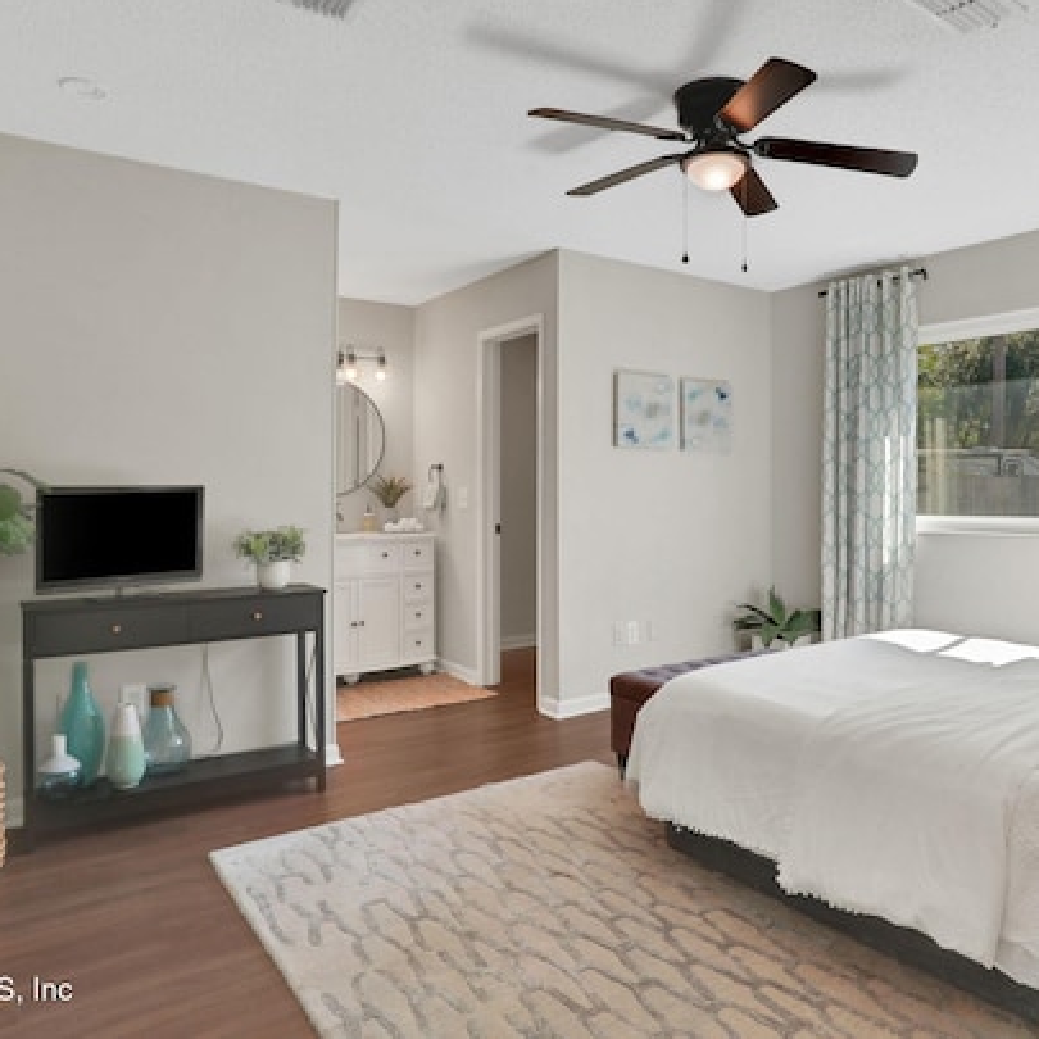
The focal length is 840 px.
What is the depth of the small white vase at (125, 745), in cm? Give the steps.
Opposite edges: (133, 702), (121, 790)
Real size: about 33.0 cm
Apparent size = sqrt((133 - 121)^2 + (790 - 702)^2) = 89 px
Distance from the camera = focal length * real size / apparent size = 840 * 33.0 / 89 = 311.5 cm
